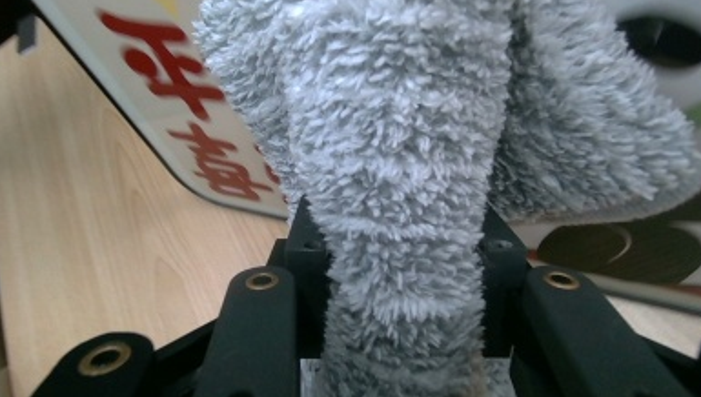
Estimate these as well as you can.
Tell me which of the board near (155,71) and the cloth near (399,132) is more distant from the lens. Answer in a sentence.
Answer: The board is more distant.
Does the camera see the spot at pixel (294,257) from a shorter distance than the spot at pixel (616,250)? (Y/N)
Answer: Y
Compared with the spot at pixel (121,195), is the spot at pixel (345,15) farther from the camera? (Y/N)
Answer: N
Give me the range from the camera to the spot at pixel (141,175). [m] Tell me briefly.
Answer: Around 0.286 m.
Checking: how far is the spot at pixel (22,396) from my camera right now (m)? Tell me briefly.
Answer: Somewhere near 0.254 m.
Is the spot at pixel (44,306) in excess of 0.6 m from the lens? (Y/N)
Answer: N
